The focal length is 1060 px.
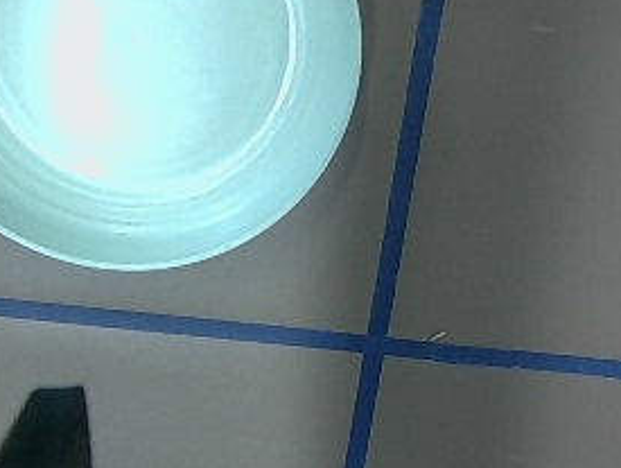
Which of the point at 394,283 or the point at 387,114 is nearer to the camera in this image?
the point at 387,114

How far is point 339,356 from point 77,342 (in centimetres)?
12.5

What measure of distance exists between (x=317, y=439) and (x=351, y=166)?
14.4 centimetres

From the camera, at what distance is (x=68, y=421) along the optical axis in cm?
13.6

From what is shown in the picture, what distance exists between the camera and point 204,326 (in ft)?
1.67

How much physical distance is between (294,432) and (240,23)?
0.683 ft

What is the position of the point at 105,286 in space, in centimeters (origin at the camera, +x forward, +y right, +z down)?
(50.0, -9.6, 2.4)

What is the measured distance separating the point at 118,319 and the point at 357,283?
0.376 ft

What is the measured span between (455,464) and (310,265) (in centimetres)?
13.2

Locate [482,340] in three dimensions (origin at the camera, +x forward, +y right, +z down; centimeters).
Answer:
(51.6, 8.3, 5.1)

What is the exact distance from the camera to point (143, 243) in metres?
0.47

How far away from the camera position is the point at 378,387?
0.53 meters

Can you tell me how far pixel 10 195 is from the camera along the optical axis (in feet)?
1.52

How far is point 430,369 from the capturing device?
521 mm

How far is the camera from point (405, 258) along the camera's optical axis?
49.8 cm

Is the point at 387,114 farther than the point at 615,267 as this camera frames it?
No

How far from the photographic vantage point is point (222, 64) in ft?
1.49

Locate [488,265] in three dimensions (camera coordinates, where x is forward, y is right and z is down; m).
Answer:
(0.500, 0.084, 0.015)

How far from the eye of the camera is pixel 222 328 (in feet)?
1.67

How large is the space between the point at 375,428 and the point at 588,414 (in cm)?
10.6
